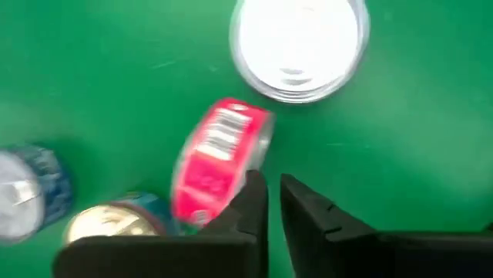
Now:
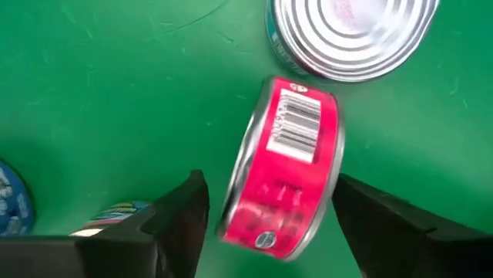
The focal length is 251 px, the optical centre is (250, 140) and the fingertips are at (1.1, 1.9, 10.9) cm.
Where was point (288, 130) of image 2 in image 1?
[215, 137]
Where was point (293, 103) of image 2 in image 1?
[224, 119]
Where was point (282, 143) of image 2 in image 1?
[208, 146]
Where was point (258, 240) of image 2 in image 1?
[196, 215]
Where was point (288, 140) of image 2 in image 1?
[212, 144]
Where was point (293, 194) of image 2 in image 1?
[216, 183]
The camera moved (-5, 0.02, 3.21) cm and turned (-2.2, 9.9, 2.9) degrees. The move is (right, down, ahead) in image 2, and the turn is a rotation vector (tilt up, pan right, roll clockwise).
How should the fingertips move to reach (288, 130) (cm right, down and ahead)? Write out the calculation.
Match in image 1: (215, 137)
Lens distortion: small
With the camera's turn undone = (215, 137) rotated by (2.2, -9.9, -2.9) degrees = (169, 130)
Disparity in x = 169 - 288 = -119 px
Pixels from centre = 169 - 250 = -81 px
Depth = (focal length × move right - pixels from centre × move ahead) / disparity = (251 × (-5) - (-81) × 3.21) / (-119) = (-1255 - (-260.01)) / (-119) = -994.99 / (-119) = 8.4 cm
Right of the camera = (x - centre x) × depth / focal length = (288 - 250) × 8.4 / 251 = 1.3 cm
Down from the camera = (y - centre y) × depth / focal length = (130 - 140) × 8.4 / 251 = -0.3 cm
Offset = (right, down, depth) - fingertips = (1.3, -0.3, 8.4) - (1.1, 1.9, 10.9) = (0.2, -2.2, -2.5) cm
Between the fingers? no
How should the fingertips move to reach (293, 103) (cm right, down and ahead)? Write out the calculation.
Match in image 1: (224, 119)
Lens distortion: small
With the camera's turn undone = (224, 119) rotated by (2.2, -9.9, -2.9) degrees = (177, 111)
Disparity in x = 177 - 293 = -116 px
Pixels from centre = 177 - 250 = -73 px
Depth = (focal length × move right - pixels from centre × move ahead) / disparity = (251 × (-5) - (-73) × 3.21) / (-116) = (-1255 - (-234.33)) / (-116) = -1020.67 / (-116) = 8.8 cm
Right of the camera = (x - centre x) × depth / focal length = (293 - 250) × 8.8 / 251 = 1.5 cm
Down from the camera = (y - centre y) × depth / focal length = (103 - 140) × 8.8 / 251 = -1.3 cm
Offset = (right, down, depth) - fingertips = (1.5, -1.3, 8.8) - (1.1, 1.9, 10.9) = (0.4, -3.2, -2.1) cm
Between the fingers? no
